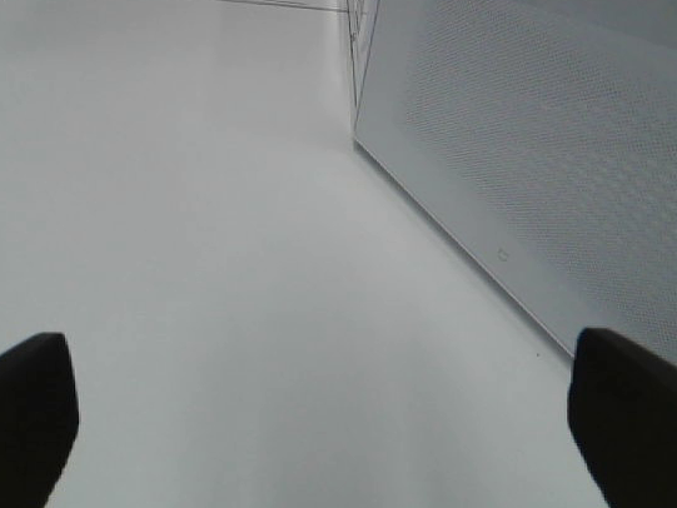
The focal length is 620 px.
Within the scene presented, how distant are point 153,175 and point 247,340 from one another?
6.96 inches

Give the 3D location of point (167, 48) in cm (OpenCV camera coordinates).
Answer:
(-17.5, -21.0, 61.8)

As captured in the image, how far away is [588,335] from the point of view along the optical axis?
0.379 ft

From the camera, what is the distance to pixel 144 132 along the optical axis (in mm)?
532

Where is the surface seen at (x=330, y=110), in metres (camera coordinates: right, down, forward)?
(-0.007, -0.136, 0.576)

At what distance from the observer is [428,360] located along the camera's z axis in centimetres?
41.3

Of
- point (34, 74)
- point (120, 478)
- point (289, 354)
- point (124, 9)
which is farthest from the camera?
point (124, 9)

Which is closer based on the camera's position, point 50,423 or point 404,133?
point 50,423

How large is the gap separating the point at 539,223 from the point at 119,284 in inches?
11.10

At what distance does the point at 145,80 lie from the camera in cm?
57.9

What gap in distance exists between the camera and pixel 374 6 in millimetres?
447

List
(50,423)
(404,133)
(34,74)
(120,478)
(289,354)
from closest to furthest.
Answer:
(50,423) → (120,478) → (289,354) → (404,133) → (34,74)

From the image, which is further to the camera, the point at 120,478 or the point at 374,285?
the point at 374,285

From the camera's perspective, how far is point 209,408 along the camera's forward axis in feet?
1.231

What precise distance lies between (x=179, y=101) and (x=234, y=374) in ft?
0.945

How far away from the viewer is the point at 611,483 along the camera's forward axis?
0.112 m

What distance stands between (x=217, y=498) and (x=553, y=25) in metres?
0.311

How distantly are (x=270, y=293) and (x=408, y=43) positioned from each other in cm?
20.1

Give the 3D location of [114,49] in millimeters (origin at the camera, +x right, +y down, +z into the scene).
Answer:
(-225, -206, 608)

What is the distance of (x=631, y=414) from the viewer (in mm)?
105

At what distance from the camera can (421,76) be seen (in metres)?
0.432

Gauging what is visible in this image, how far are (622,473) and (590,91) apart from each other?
0.856 feet

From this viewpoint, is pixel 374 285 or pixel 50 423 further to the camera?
pixel 374 285
